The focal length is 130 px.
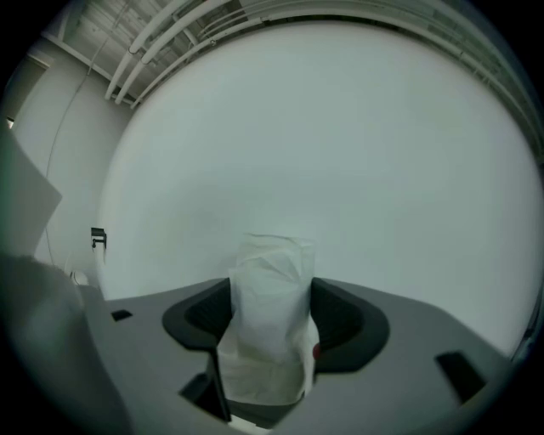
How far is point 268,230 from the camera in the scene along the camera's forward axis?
6.29 inches

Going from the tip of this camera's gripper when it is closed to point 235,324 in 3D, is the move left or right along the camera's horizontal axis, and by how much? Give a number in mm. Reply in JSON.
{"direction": "left", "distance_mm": 20}

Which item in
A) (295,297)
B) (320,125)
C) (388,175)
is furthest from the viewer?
(320,125)

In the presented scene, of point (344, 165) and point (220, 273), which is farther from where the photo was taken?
point (220, 273)

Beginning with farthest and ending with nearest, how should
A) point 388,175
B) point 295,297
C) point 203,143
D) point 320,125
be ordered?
1. point 203,143
2. point 320,125
3. point 388,175
4. point 295,297

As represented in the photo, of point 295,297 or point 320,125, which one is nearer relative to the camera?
point 295,297

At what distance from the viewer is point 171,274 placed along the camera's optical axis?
0.667ft

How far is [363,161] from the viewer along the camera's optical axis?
136 millimetres

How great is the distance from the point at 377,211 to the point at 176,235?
31.8cm

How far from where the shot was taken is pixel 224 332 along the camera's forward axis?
69mm

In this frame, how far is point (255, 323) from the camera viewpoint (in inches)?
2.95

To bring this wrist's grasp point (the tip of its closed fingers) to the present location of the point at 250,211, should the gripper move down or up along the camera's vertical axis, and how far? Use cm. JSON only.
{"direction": "up", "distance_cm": 6.0}

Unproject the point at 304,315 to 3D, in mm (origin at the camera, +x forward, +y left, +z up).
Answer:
(82, -25, -76)

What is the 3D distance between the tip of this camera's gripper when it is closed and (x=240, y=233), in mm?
78

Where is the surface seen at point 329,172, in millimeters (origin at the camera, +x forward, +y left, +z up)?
(147, -72, 55)

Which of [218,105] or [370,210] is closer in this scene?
[370,210]

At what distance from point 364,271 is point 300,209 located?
0.105 meters

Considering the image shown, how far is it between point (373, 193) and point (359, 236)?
0.055 metres

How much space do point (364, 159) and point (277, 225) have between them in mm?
142

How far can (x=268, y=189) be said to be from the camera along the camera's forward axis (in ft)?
0.550

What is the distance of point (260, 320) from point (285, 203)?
0.407 ft

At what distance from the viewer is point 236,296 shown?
82 millimetres

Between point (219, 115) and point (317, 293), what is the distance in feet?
1.111

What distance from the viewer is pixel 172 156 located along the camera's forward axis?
254 mm

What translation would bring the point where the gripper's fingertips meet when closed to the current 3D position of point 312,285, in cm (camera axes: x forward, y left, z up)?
(-2.4, -3.6, 0.4)

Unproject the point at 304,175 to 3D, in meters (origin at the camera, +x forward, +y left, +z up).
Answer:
(0.156, -0.042, 0.052)

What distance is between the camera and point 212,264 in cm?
17.7
